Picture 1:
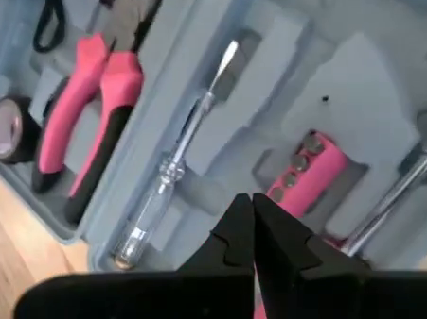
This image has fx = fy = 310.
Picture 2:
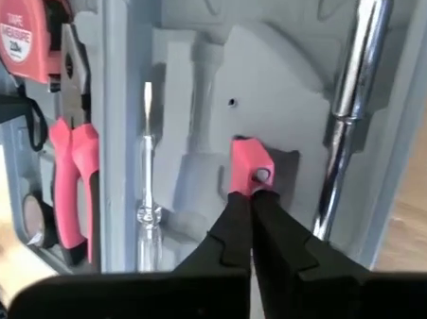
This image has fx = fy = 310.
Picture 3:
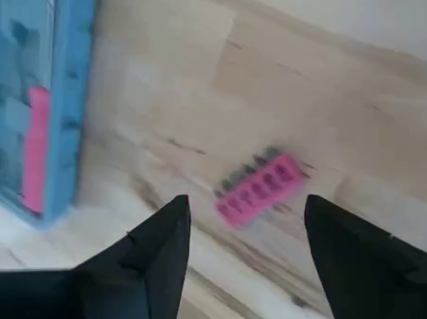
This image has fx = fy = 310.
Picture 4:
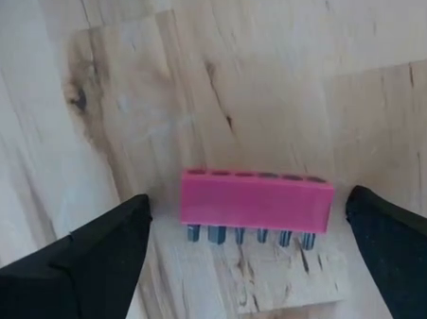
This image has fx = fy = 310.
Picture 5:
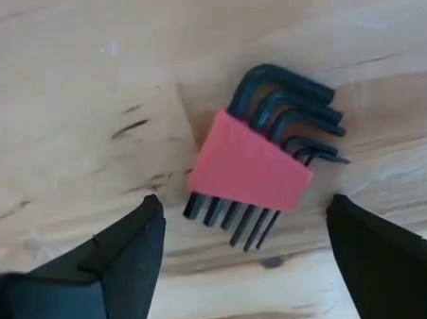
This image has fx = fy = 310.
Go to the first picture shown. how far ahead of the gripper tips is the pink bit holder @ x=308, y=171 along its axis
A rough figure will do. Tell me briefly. Roughly 29 mm ahead of the tips.
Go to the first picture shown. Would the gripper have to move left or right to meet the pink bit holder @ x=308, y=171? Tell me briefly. Hmm, right.
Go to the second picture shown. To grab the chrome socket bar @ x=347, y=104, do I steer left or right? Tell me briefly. From what I can see, right.
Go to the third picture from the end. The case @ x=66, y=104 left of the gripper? yes
